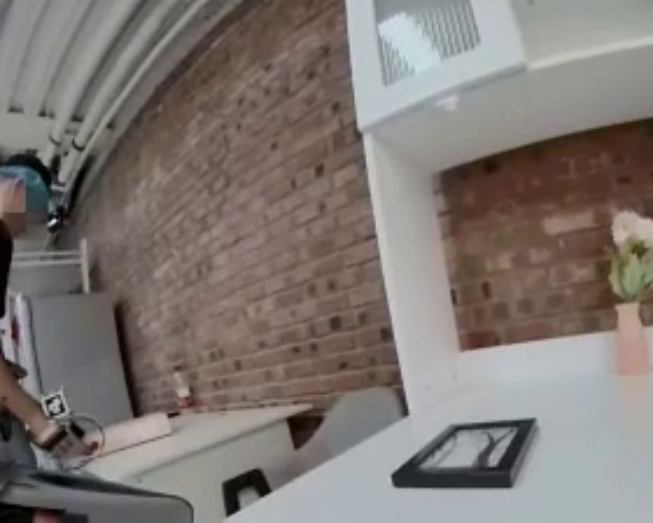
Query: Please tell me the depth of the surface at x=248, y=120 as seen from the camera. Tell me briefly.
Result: The camera is 1.48m from the surface at x=248, y=120.
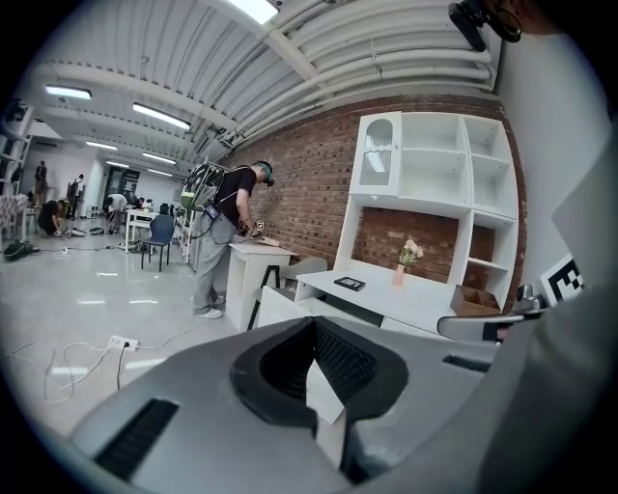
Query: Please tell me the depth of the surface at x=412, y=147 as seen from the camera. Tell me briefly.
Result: The camera is 0.85m from the surface at x=412, y=147.
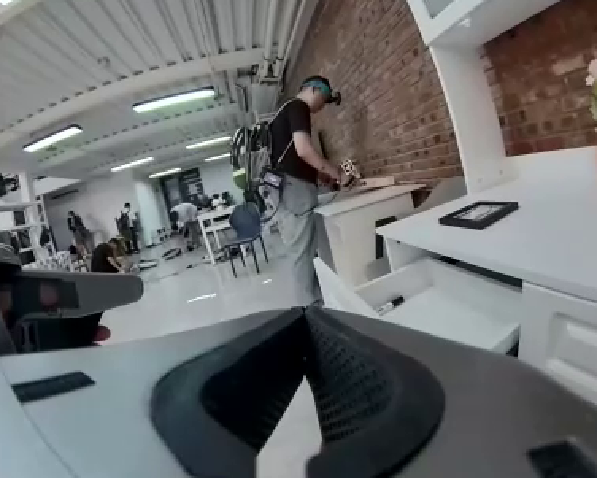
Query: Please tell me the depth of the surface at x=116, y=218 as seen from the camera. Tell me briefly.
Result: The camera is 4.07m from the surface at x=116, y=218.
